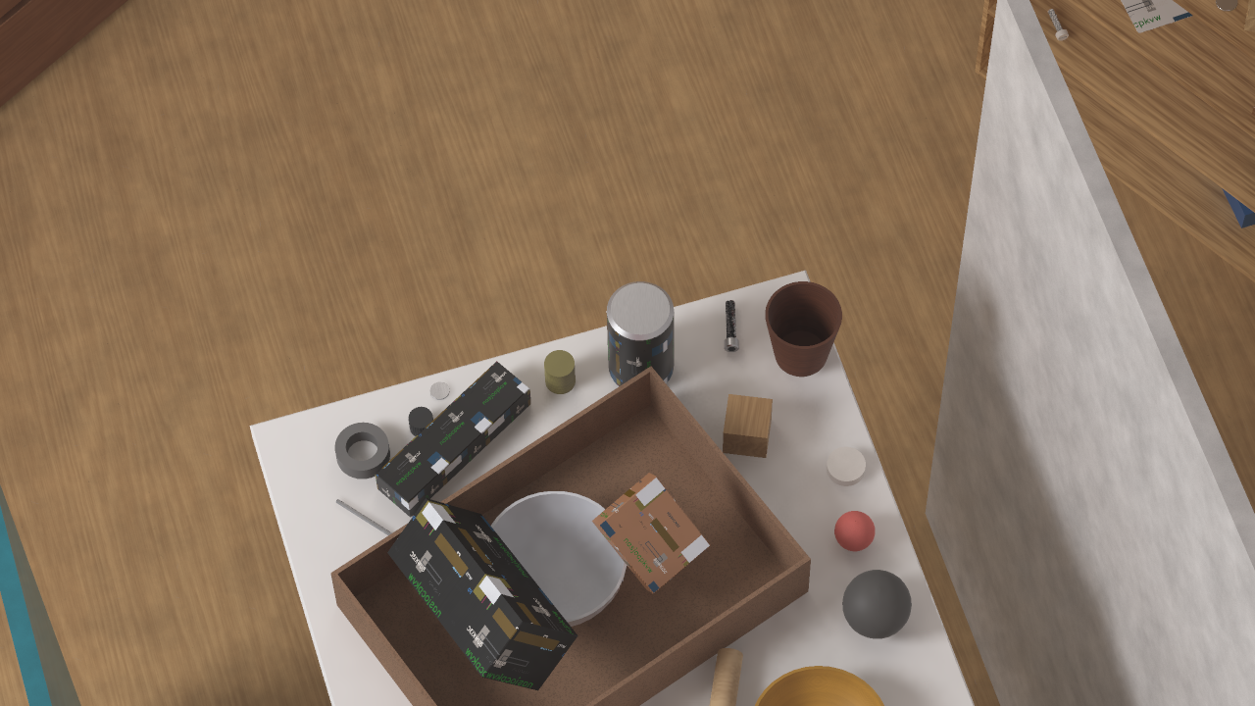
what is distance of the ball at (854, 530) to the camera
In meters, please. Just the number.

3.56

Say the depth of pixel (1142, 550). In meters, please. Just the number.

3.45

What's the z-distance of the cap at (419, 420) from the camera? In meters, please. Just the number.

3.64

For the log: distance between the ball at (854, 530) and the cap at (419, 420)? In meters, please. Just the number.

0.45

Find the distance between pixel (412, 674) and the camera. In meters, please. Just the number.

3.45

